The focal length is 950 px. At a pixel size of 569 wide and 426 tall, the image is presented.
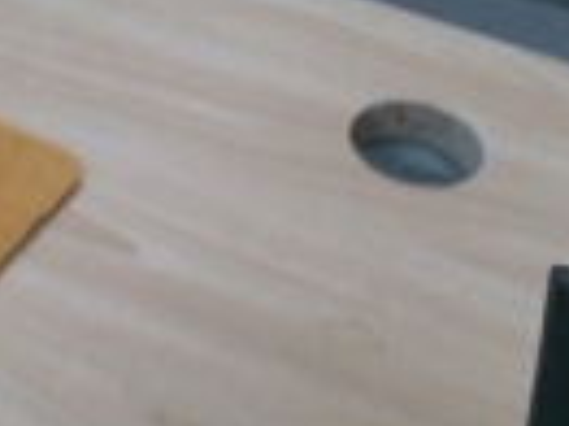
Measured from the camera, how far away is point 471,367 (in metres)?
0.29

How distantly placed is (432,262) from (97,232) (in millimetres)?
110

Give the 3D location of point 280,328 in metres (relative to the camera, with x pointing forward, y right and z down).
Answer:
(0.290, -0.002, 0.035)

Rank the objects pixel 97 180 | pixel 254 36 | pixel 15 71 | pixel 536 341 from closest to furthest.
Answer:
pixel 536 341 < pixel 97 180 < pixel 15 71 < pixel 254 36

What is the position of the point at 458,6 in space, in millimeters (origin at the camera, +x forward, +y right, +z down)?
(1597, 272, -330)

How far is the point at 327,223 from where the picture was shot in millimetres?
327

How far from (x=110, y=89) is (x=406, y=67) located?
0.12 m

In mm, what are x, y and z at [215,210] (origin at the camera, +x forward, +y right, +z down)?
(323, -24, -1)

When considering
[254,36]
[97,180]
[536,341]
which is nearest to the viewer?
[536,341]

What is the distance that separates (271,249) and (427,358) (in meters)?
0.06

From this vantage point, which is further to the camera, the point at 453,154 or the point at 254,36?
the point at 254,36

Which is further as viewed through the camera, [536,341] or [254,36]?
[254,36]

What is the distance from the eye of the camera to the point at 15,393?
0.842 feet

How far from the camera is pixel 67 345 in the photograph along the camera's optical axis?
272mm

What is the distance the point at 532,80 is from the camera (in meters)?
0.41

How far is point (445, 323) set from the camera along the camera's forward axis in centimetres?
30.2

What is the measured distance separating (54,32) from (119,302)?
0.485 ft

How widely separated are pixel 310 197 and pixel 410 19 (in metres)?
0.13

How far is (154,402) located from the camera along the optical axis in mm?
263

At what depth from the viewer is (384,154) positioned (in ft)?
1.18

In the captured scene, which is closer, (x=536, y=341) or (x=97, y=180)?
(x=536, y=341)

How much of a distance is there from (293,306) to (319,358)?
0.02m

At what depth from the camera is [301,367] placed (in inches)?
11.03
